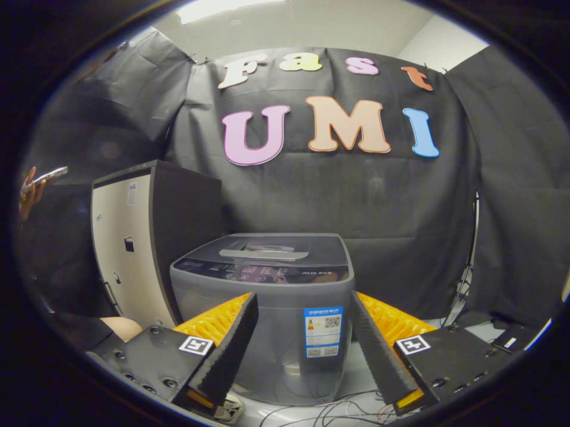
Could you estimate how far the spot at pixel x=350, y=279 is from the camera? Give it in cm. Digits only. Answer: 26.7
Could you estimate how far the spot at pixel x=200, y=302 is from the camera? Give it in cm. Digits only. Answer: 28.9
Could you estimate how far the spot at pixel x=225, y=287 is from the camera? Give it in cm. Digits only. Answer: 27.5
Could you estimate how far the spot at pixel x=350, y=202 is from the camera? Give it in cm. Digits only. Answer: 67.3
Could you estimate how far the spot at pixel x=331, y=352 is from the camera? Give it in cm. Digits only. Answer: 25.1
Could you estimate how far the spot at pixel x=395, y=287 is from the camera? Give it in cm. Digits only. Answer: 65.4
